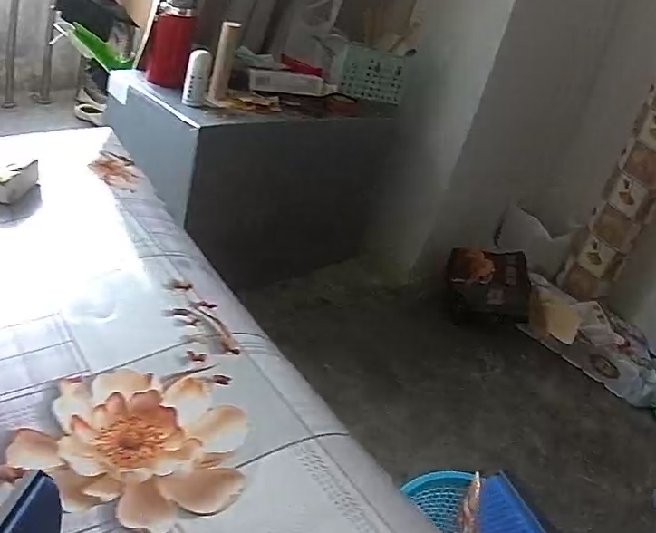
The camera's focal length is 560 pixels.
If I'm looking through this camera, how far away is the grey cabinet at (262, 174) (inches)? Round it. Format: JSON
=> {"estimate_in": 42}
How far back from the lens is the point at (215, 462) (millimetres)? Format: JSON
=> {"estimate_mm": 287}
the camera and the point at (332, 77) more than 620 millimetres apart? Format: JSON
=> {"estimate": true}
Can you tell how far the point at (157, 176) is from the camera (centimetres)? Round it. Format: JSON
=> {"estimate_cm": 103}
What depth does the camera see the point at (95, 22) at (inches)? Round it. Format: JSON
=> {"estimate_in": 56}
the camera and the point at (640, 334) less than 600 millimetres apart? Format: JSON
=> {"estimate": false}
